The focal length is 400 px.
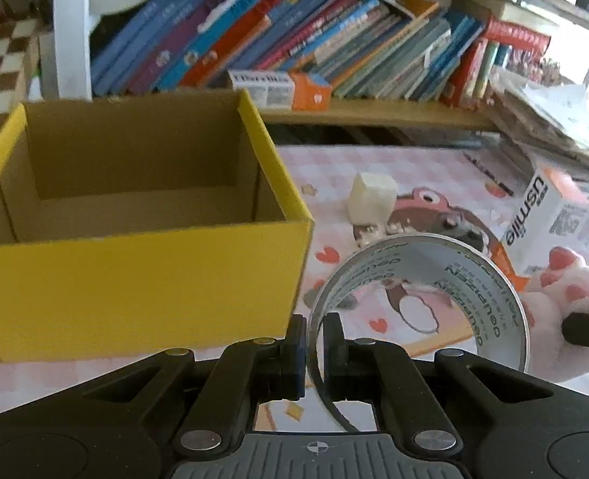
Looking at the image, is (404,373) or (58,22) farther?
(58,22)

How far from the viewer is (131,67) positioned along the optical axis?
1.607 ft

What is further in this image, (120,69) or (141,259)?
(120,69)

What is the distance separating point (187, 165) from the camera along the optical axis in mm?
416

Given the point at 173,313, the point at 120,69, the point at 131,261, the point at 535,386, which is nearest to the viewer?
the point at 535,386

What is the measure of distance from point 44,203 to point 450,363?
1.443ft

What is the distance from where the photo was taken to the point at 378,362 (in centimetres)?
9.0

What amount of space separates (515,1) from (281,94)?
570mm

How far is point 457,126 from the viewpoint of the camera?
0.65 meters

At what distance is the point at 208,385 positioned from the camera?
79 millimetres

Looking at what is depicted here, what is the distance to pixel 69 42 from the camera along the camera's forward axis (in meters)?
0.36

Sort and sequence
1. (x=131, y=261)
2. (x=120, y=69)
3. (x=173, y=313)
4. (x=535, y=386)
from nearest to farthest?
(x=535, y=386) → (x=131, y=261) → (x=173, y=313) → (x=120, y=69)

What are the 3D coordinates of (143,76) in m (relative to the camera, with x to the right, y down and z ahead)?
(-0.215, -0.226, 0.502)

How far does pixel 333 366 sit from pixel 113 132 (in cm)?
35.7

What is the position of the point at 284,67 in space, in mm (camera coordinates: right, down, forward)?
(-17, -258, 565)

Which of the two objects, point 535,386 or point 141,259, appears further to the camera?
point 141,259

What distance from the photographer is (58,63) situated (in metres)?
0.38

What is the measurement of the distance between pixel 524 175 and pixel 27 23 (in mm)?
825

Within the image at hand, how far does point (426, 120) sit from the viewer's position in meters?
0.63

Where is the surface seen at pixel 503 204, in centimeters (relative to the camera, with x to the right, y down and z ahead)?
(30.9, -5.0, 53.4)

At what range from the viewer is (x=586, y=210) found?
0.901ft

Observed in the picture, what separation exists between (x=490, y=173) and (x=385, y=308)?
38.0 centimetres

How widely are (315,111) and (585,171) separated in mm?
475
